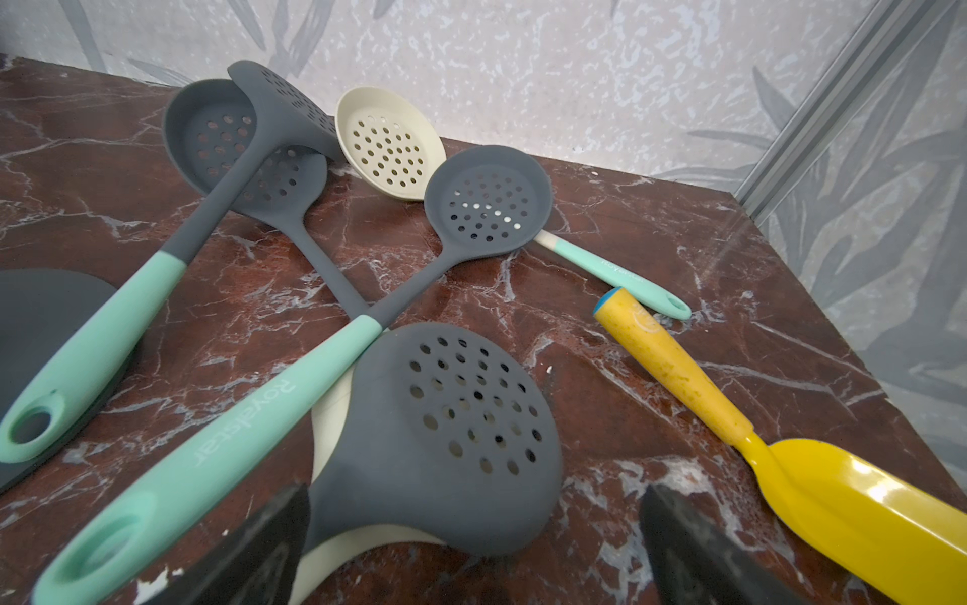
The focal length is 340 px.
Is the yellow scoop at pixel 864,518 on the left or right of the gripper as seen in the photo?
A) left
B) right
B
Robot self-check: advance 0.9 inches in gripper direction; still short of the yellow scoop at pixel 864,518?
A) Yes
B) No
A
